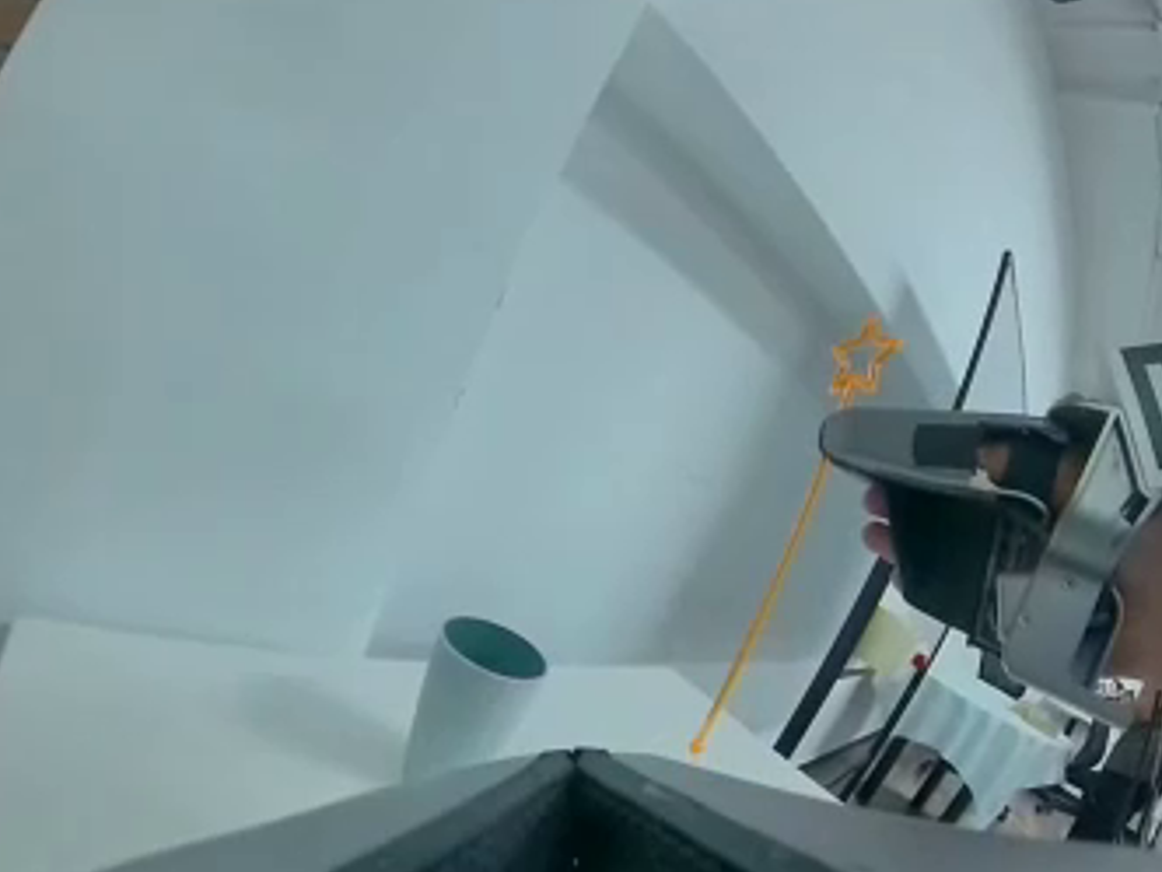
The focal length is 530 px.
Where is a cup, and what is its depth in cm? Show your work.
Position in the image: (474, 691)
Edge pixels: (422, 693), (515, 724)
Size in the image = √((515 - 422)² + (724 - 693)²) = 98 px
Actual size ≈ 6.2 cm
Distance from the camera = focal length · actual size / size in the image = 530 · 6.2 / 98 = 33.5 cm
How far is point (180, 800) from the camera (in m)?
0.240
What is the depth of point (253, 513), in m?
0.374
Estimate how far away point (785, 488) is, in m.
1.097
